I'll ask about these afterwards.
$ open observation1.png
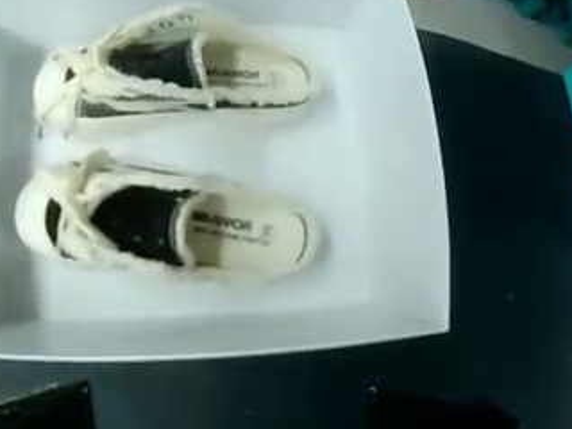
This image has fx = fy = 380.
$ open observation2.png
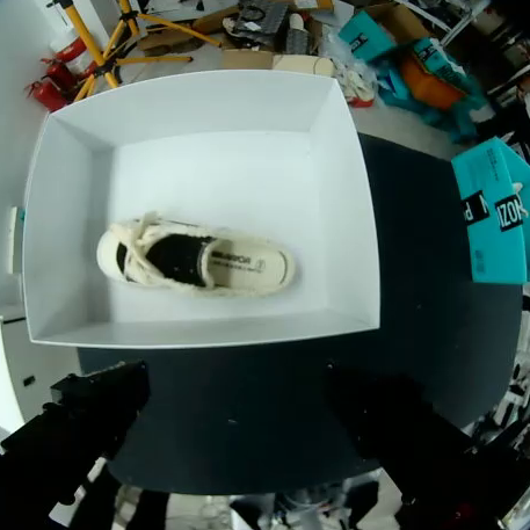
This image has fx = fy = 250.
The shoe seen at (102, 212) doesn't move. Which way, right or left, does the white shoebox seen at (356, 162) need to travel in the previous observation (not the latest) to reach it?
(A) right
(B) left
(B) left
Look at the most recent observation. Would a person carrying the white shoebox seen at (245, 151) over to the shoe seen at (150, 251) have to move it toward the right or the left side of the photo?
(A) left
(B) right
(A) left
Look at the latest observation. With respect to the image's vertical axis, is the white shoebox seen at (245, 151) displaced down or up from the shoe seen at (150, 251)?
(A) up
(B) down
(A) up
